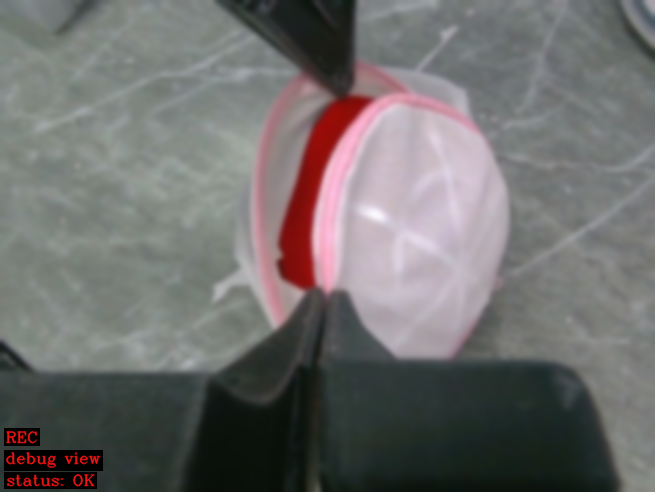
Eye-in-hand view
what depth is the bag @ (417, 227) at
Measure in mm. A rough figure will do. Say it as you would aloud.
one hundred eighty-one millimetres
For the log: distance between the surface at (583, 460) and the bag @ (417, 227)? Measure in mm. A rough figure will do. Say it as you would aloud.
one hundred fifty-five millimetres
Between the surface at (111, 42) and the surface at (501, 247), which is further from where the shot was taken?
the surface at (111, 42)
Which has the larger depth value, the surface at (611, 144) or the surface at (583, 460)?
the surface at (611, 144)
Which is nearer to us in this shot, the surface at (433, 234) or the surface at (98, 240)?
the surface at (433, 234)
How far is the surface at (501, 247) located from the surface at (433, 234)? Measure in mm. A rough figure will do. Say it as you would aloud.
fifty-eight millimetres
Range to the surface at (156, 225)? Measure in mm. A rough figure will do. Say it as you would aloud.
three hundred twenty-eight millimetres
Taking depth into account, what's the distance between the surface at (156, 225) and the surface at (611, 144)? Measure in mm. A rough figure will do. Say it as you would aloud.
three hundred eighty millimetres
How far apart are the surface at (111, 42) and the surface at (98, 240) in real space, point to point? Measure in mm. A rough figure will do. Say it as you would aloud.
one hundred seventy-nine millimetres
